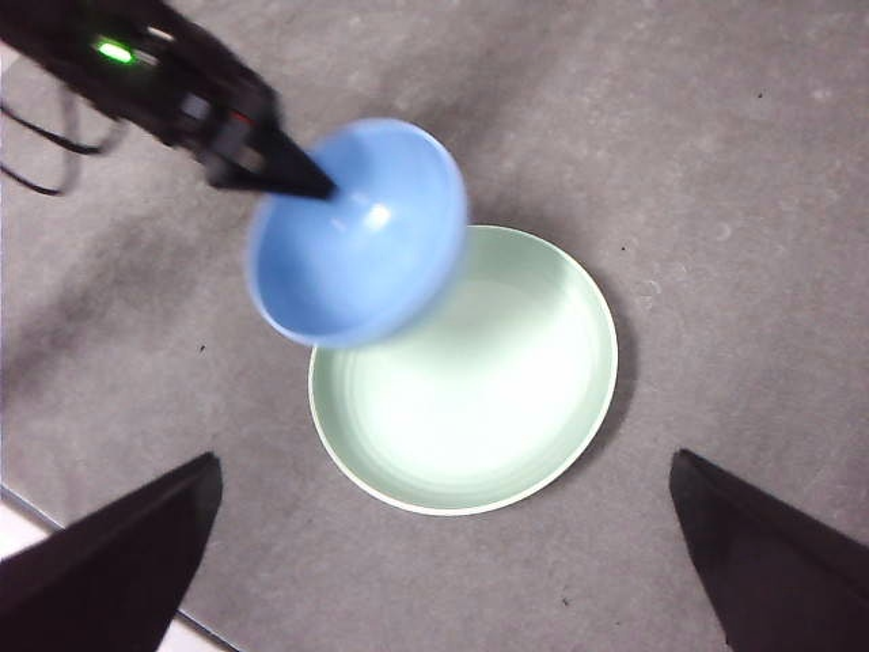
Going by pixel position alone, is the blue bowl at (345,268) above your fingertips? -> Yes.
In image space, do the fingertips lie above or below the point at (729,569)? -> Above.
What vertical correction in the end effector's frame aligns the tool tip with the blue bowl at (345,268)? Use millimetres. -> Down: 37 mm.
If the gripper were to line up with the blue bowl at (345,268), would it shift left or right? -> Left.
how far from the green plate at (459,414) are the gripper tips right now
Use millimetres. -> 272 mm.
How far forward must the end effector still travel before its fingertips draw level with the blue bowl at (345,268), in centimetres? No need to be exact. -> 28 cm.
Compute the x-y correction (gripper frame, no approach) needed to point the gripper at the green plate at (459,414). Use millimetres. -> Right: 9 mm, down: 125 mm.
